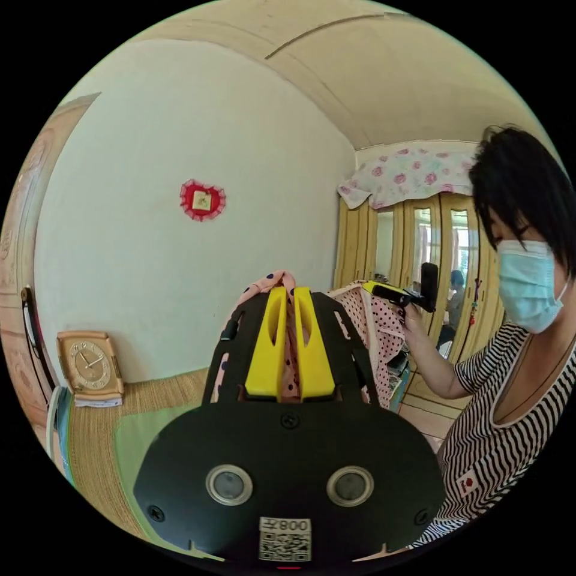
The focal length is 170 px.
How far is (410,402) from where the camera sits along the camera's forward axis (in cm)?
115.8

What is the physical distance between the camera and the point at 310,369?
6.9 cm

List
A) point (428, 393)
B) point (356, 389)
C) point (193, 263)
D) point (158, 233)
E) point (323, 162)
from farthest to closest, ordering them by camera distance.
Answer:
point (323, 162) → point (428, 393) → point (193, 263) → point (158, 233) → point (356, 389)

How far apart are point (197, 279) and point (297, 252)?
0.829 m

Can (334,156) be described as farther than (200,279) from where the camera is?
Yes

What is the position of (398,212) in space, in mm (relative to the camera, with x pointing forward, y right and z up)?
(1257, 986, 741)

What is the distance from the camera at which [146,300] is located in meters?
0.688

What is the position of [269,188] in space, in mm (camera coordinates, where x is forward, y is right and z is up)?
(1065, -157, 743)

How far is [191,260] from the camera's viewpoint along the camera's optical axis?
82.8cm

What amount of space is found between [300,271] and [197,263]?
874mm

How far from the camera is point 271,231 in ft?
3.842

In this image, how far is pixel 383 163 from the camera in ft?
4.135

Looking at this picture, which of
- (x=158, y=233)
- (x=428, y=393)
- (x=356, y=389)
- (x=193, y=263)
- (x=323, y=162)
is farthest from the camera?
(x=323, y=162)

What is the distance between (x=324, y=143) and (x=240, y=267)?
1.559m

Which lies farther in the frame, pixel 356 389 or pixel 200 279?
pixel 200 279

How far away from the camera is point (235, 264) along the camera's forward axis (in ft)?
3.374

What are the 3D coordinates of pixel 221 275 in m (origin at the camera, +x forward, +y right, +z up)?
(0.974, -0.426, 0.106)

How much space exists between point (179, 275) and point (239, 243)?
413mm

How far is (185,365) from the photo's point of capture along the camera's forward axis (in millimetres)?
889

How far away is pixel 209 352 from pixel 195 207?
897 millimetres

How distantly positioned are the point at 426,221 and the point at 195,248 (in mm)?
1760

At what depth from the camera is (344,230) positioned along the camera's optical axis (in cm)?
165.9
